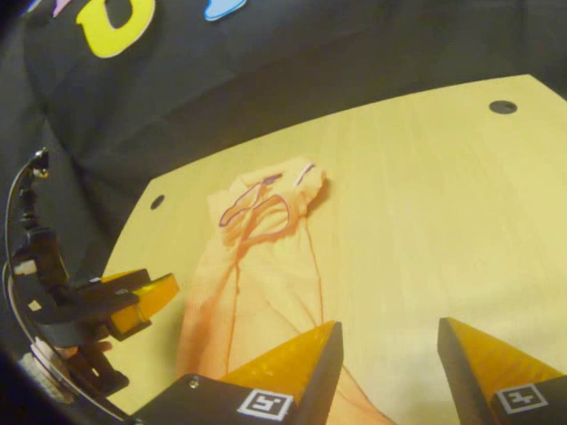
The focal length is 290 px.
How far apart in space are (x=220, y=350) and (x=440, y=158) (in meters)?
0.411

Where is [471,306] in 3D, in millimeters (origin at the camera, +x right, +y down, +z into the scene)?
(159, 100, 202)

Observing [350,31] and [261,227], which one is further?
[350,31]

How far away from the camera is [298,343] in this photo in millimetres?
128

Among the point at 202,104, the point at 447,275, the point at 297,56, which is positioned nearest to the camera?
the point at 447,275

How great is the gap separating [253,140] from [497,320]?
680 millimetres

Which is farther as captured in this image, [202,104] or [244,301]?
[202,104]

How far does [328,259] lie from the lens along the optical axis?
0.330 m

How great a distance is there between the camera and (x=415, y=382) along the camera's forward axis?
7.26 inches

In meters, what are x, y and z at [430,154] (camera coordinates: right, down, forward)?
(0.213, -0.098, 0.373)

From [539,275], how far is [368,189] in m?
0.257

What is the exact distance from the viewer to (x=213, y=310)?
33.8cm

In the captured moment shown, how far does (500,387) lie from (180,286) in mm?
440

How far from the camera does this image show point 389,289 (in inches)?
10.27

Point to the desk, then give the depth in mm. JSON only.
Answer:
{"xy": [492, 229], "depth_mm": 239}

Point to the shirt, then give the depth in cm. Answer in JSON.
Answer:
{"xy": [251, 274], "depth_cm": 35.5}

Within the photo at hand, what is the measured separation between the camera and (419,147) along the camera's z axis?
0.399 m

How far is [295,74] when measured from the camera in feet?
1.850

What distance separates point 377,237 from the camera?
315 mm
